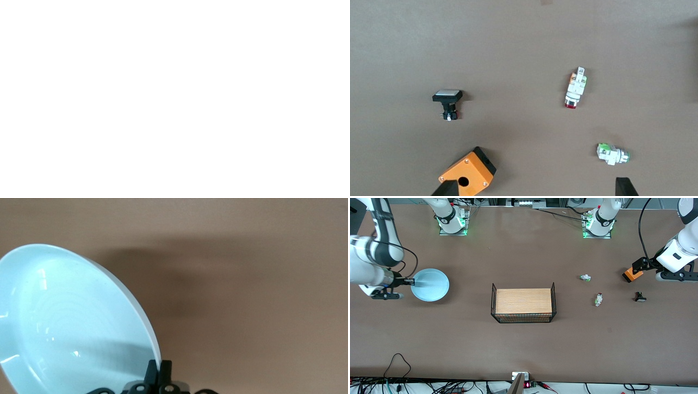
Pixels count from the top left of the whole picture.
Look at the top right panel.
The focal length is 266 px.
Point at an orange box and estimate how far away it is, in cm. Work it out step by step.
Pixel: (468, 174)
Edges: (457, 161), (480, 192)
Apparent size = sqrt((480 - 457)^2 + (192 - 161)^2) = 39 px
Real size ≈ 7.6 cm
Depth = focal length * real size / apparent size = 266 * 7.6 / 39 = 51.8 cm
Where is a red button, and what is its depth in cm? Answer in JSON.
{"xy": [574, 88], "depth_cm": 52.1}
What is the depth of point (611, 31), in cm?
52.7
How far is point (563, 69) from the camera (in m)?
0.544
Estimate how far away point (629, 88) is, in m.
0.546
